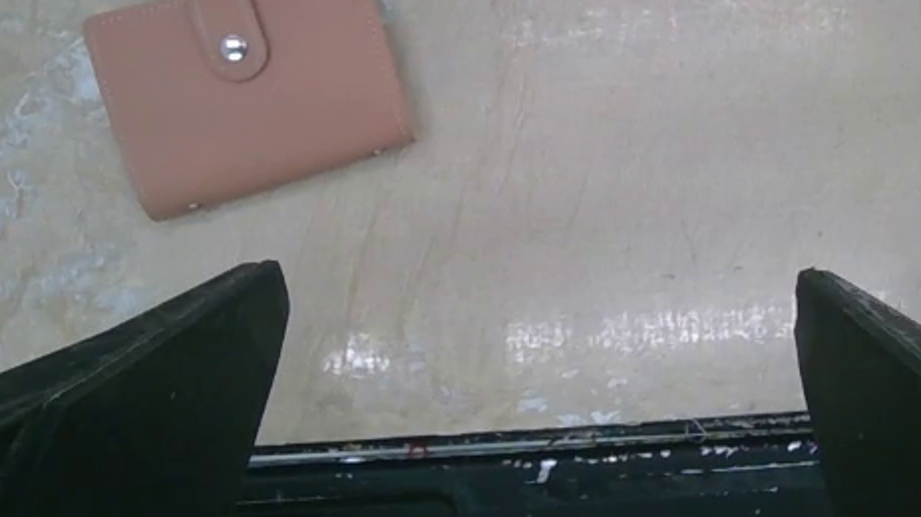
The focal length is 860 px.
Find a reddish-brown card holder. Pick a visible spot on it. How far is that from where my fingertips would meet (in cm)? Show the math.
Where the fingertips would meet: pixel (536, 285), depth ≈ 14.8 cm
Reddish-brown card holder: pixel (243, 66), depth ≈ 31.2 cm
Forward = object depth − fingertip depth = 31.2 − 14.8 = 16.4 cm
Right of the fingertips ≈ -11.6 cm
Down from the fingertips ≈ -5.3 cm
Distance = √(forward² + right² + down²) = √(16.4² + (-11.6)² + (-5.3)²) = 20.8 cm
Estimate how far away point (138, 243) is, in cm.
33.4
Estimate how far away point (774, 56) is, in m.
0.367
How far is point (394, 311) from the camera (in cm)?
35.0
